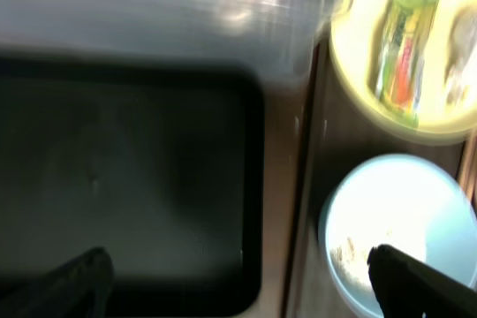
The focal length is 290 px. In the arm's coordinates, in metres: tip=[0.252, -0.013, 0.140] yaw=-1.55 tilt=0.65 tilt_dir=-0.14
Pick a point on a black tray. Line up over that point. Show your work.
Black tray: at (66, 188)
Going straight down, the gripper lands at: (216, 232)
Offset right in the picture ≈ -0.122 m
Offset up in the picture ≈ 0.034 m
Picture right, in the arm's axes = (cos(yaw), sin(yaw)) = (cos(-1.55), sin(-1.55)) = (0.021, -1.000)
Picture up, in the arm's axes = (-sin(yaw), cos(yaw)) = (1.000, 0.021)
Move = offset right × picture right + offset up × picture up = -0.122 × (0.021, -1.000) + 0.034 × (1.000, 0.021) = (0.031, 0.123) m
Target = tip + move = (0.252, -0.013) + (0.031, 0.123) = (0.283, 0.110) m
Length of the move = √(0.031² + 0.123²) = 0.127 m
Lined up before moving (within 0.02 m)? 0.127 ≥ 0.02, so no
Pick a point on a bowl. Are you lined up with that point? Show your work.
Bowl: at (398, 193)
Going straight down, the gripper lands at: (216, 232)
Offset right in the picture ≈ 0.155 m
Offset up in the picture ≈ 0.034 m
Picture right, in the arm's axes = (cos(yaw), sin(yaw)) = (cos(-1.55), sin(-1.55)) = (0.021, -1.000)
Picture up, in the arm's axes = (-sin(yaw), cos(yaw)) = (1.000, 0.021)
Move = offset right × picture right + offset up × picture up = 0.155 × (0.021, -1.000) + 0.034 × (1.000, 0.021) = (0.037, -0.154) m
Target = tip + move = (0.252, -0.013) + (0.037, -0.154) = (0.289, -0.167) m
Length of the move = √(0.037² + (-0.154)²) = 0.158 m
Lined up (within 0.02 m)? 0.158 ≥ 0.02, so no
